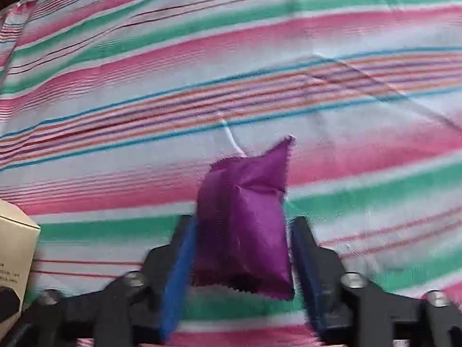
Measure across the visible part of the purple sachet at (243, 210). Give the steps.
True span ≈ 5.4 cm
Edges: (243, 291), (244, 155)
Span in pixels = √((244 - 243)² + (291 - 155)²) = 136 px
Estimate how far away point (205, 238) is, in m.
0.110
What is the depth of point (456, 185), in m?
0.127
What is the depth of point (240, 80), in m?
0.173
